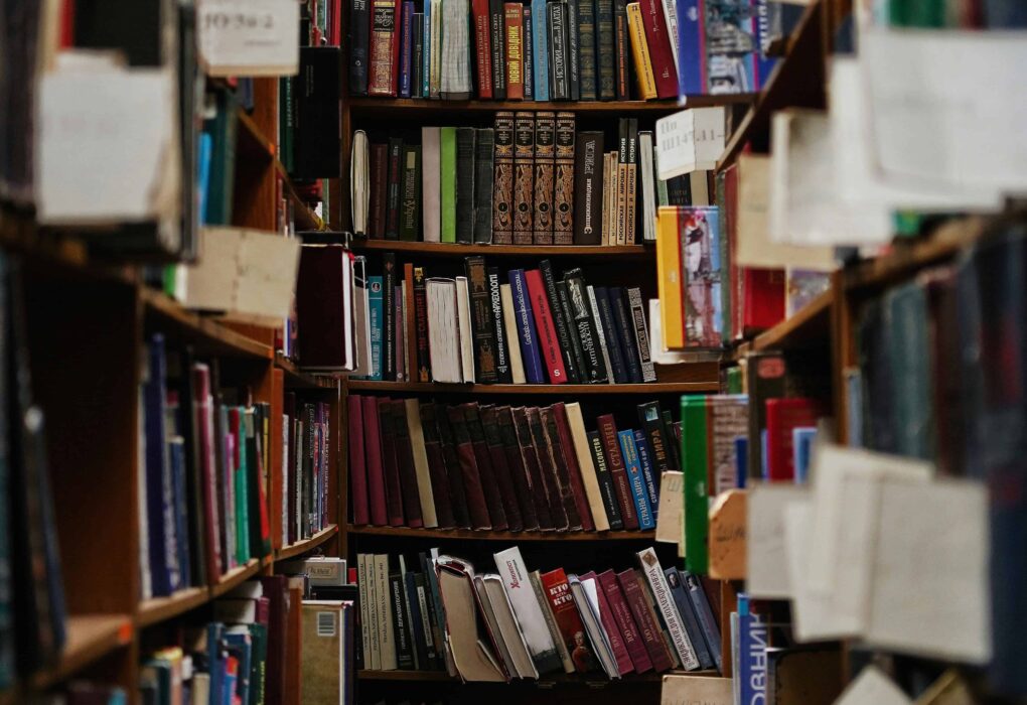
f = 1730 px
How wide should I open the fingers to get around the brown leather book @ (524,177) in centimeters? Approx. 3cm.
For this image, determine the depth of the maroon book @ (357,459). (Unit: centimeters) Approx. 274cm.
how long is the thing, the brown leather book @ (524,177)
(Unit: centimeters) Approx. 21cm.
How much is the width of the yellow book @ (670,278) in centimeters? Approx. 3cm.
